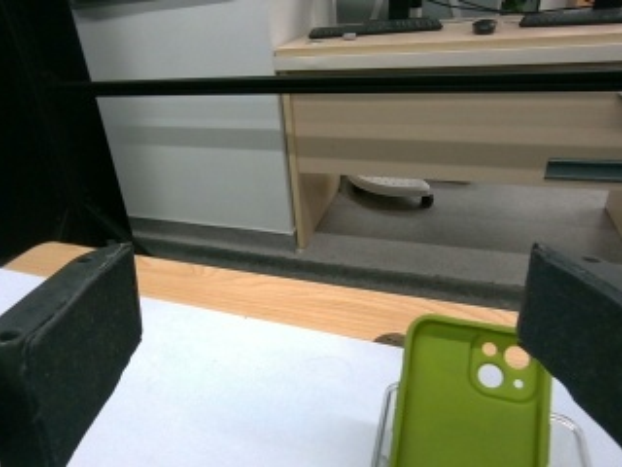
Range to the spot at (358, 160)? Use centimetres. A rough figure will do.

144 centimetres

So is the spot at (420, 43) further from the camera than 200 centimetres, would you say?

No

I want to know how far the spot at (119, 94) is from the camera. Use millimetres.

1196 millimetres

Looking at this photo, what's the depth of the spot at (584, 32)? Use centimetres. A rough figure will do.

111 centimetres

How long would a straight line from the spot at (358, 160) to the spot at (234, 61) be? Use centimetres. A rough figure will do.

52 centimetres

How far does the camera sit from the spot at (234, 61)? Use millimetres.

1340 millimetres

